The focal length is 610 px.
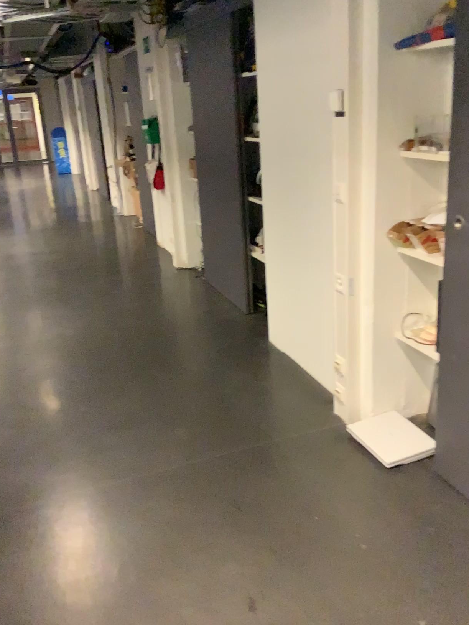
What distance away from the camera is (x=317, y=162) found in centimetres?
305

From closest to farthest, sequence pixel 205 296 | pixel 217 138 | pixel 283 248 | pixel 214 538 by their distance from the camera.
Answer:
pixel 214 538
pixel 283 248
pixel 217 138
pixel 205 296

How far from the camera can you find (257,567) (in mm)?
2094

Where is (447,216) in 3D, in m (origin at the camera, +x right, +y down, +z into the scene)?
(0.74, -0.34, 2.12)

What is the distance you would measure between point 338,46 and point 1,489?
2297 millimetres

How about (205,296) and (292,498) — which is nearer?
(292,498)

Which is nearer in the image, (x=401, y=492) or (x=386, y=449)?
(x=401, y=492)

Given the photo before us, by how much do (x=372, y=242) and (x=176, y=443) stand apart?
4.20 feet

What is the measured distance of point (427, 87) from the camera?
2.48 metres

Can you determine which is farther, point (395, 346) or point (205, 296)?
point (205, 296)

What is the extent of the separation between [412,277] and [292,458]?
970 mm

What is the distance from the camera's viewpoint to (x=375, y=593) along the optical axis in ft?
6.40

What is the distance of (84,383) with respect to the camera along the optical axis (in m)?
3.51

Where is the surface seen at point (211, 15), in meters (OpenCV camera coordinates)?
(-0.16, -2.02, 4.08)

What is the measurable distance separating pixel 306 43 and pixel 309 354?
1.63m

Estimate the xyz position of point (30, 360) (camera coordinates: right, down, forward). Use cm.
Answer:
(-129, 30, 388)

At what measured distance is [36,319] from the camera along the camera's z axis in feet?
15.0

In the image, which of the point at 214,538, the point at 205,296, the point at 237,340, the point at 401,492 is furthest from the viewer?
the point at 205,296

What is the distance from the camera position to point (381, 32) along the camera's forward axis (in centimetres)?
235

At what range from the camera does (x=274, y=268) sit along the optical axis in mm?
3576

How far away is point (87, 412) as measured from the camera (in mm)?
3193

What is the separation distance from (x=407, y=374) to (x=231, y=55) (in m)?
2.44

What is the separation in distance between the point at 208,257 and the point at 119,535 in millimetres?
2989
